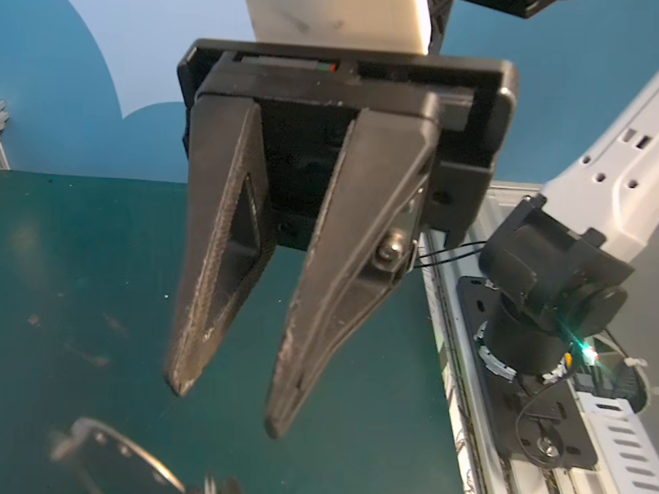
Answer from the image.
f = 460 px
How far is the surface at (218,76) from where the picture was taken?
14.5 centimeters or so.

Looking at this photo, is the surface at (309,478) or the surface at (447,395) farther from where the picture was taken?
My answer is the surface at (447,395).

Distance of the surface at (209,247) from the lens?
Roughly 11.8 centimeters from the viewpoint.

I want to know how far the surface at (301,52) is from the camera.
Depth: 15.0 centimeters.

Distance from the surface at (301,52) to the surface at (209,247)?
About 7.1 centimeters, straight-line.

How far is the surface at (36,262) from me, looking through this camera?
Looks like 50.3 centimeters.

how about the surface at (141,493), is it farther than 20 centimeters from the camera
Yes.

